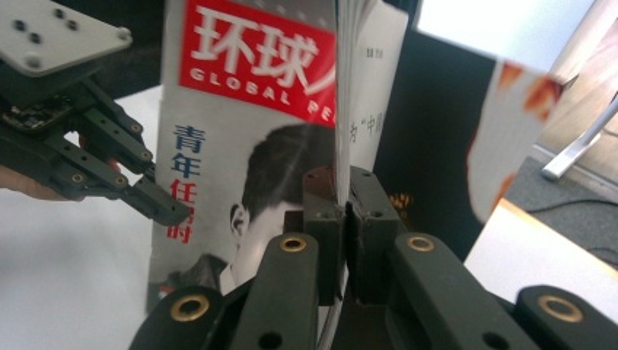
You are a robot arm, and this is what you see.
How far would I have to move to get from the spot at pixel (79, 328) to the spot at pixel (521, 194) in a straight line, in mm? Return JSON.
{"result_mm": 1541}
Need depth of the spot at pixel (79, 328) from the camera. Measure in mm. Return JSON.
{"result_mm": 272}
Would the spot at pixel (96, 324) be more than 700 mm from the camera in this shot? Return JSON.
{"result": false}
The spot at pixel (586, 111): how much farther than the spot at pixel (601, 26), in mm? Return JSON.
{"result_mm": 450}
